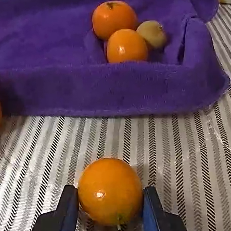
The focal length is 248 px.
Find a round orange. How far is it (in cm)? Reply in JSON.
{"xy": [111, 191], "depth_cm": 10.8}
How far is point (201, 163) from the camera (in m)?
0.139
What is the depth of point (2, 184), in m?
0.145
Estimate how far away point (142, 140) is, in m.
0.157
